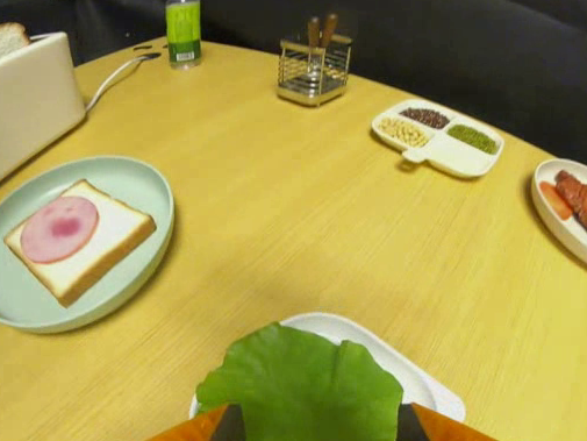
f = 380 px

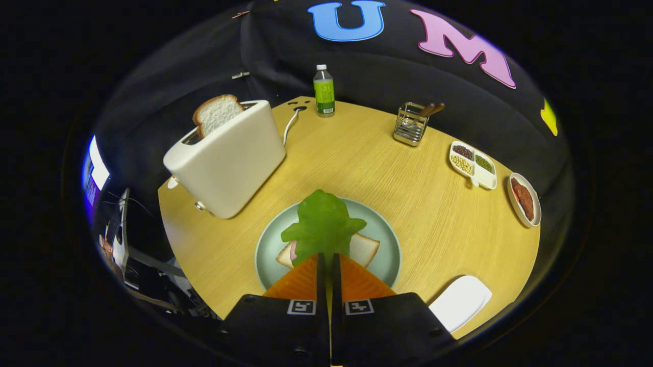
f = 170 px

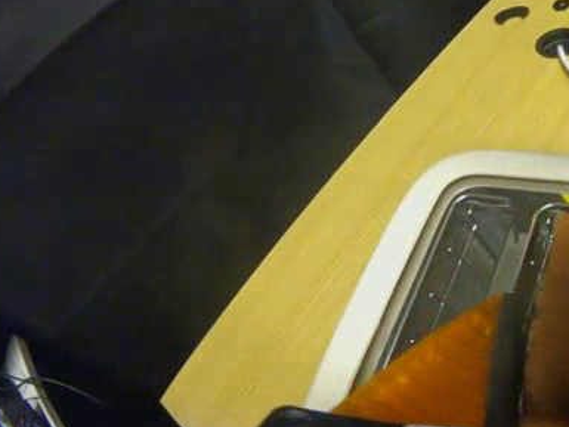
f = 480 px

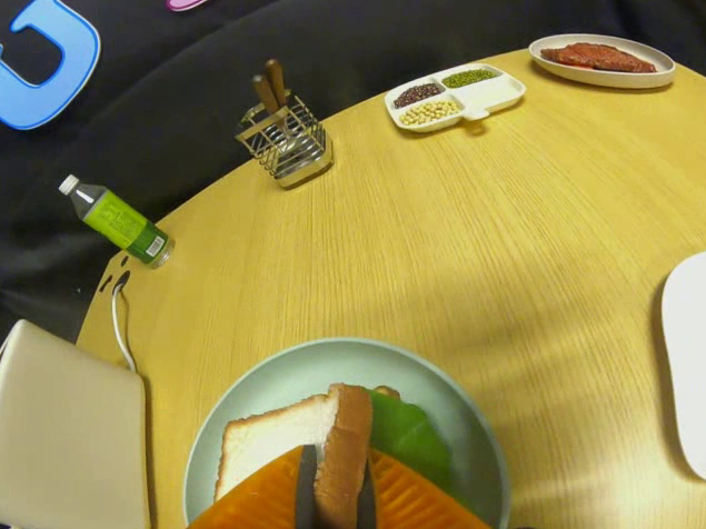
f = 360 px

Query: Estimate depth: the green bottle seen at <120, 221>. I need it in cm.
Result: 45.1
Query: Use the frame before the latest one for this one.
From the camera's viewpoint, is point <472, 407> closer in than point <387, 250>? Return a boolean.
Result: True
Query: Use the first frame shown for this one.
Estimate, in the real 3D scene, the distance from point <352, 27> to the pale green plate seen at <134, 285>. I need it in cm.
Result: 61.1
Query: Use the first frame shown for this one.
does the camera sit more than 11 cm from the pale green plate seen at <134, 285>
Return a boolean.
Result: True
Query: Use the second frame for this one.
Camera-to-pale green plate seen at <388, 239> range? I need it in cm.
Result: 22.1
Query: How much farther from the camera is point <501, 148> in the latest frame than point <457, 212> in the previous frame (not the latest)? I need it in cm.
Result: 9.5
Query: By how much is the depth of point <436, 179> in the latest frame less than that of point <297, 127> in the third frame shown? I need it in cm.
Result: 54.8
